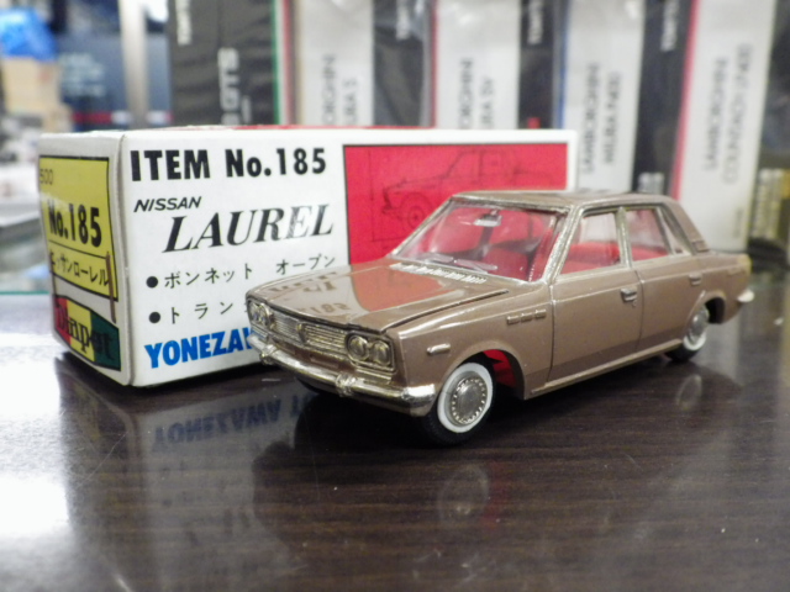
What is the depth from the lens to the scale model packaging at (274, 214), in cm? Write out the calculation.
Edge pixels: (40, 214), (573, 184)
Real span across the line of sight ≈ 13.1 cm
Span in pixels = √((573 - 40)² + (214 - 184)²) = 534 px
Focal length ≈ 780 px
Depth = focal length × real span / span in pixels = 780 × 13.1 / 534 = 19.1 cm
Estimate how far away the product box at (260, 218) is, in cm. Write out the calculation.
Edge pixels: (40, 208), (575, 181)
Real span across the line of sight ≈ 13.1 cm
Span in pixels = √((575 - 40)² + (208 - 181)²) = 536 px
Depth = focal length × real span / span in pixels = 780 × 13.1 / 536 = 19.1 cm
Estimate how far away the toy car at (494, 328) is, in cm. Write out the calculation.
Edge pixels: (265, 360), (685, 210)
Real span across the line of sight ≈ 8.5 cm
Span in pixels = √((685 - 265)² + (360 - 210)²) = 446 px
Depth = focal length × real span / span in pixels = 780 × 8.5 / 446 = 14.9 cm
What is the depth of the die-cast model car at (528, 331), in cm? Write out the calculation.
Edge pixels: (267, 363), (687, 212)
Real span across the line of sight ≈ 8.5 cm
Span in pixels = √((687 - 267)² + (363 - 212)²) = 446 px
Depth = focal length × real span / span in pixels = 780 × 8.5 / 446 = 14.9 cm
